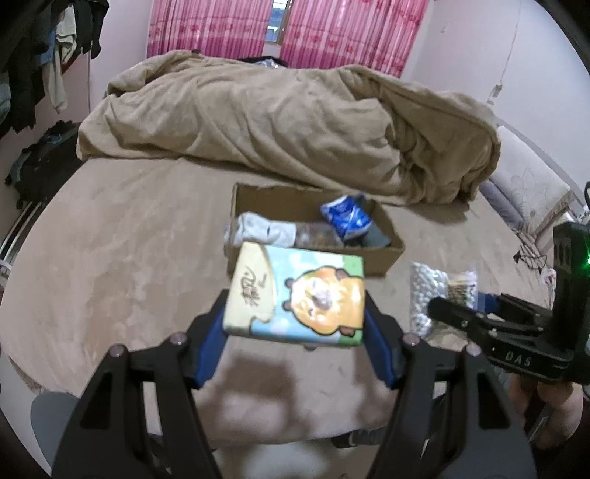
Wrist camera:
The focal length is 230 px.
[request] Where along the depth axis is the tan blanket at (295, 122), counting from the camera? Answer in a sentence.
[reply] The tan blanket at (295, 122) appears at a camera distance of 0.430 m.
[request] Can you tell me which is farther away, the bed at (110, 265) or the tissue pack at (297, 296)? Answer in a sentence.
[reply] Out of the bed at (110, 265) and the tissue pack at (297, 296), the one further from the camera is the bed.
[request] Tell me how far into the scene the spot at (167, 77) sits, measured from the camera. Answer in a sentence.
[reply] Judging by eye, the spot at (167, 77) is 0.405 m from the camera.
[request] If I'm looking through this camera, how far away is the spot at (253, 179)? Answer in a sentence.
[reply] Measured from the camera, the spot at (253, 179) is 0.466 m away.
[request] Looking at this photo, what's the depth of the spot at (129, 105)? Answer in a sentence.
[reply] The range from the camera to the spot at (129, 105) is 0.373 m.
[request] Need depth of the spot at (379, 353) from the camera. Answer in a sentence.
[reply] The spot at (379, 353) is at a depth of 0.074 m.
